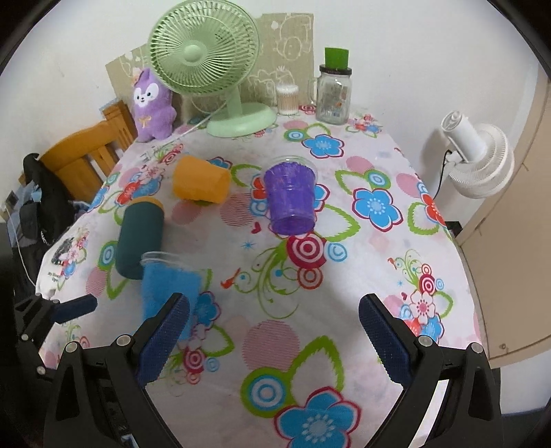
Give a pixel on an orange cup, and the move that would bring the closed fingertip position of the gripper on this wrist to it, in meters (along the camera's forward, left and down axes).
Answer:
(199, 183), offset (0.146, 0.104, -0.109)

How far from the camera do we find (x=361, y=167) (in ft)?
1.12

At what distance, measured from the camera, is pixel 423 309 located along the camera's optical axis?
0.20 m

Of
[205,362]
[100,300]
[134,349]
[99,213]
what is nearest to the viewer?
[134,349]

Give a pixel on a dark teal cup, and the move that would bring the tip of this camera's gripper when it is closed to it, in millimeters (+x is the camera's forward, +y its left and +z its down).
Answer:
(139, 234), offset (101, 171, -38)

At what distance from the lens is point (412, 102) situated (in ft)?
1.53

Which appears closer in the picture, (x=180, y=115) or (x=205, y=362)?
(x=205, y=362)

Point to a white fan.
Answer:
(478, 155)

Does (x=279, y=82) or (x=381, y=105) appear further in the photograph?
(x=381, y=105)

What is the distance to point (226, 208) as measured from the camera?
1.007 ft

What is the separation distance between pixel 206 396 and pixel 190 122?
0.63 meters

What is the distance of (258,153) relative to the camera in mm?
381

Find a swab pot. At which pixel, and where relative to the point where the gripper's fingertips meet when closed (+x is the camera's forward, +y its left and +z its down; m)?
(287, 100), offset (0.315, -0.031, -0.369)

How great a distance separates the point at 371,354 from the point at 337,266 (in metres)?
0.11

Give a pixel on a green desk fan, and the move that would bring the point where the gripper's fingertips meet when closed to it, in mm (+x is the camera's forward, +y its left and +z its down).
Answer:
(220, 69), offset (145, 94, -324)

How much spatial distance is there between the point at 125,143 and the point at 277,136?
511 millimetres

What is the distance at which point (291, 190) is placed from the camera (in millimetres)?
236

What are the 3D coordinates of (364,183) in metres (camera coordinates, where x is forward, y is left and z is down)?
(0.317, -0.148, -0.086)

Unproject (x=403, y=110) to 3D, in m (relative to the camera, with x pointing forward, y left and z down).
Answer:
(0.501, -0.419, -0.403)

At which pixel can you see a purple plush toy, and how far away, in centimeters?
[153, 105], 40.3 centimeters

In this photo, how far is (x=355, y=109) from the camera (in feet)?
1.63

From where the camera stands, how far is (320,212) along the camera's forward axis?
28.9cm

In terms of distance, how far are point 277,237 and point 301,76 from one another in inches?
18.53
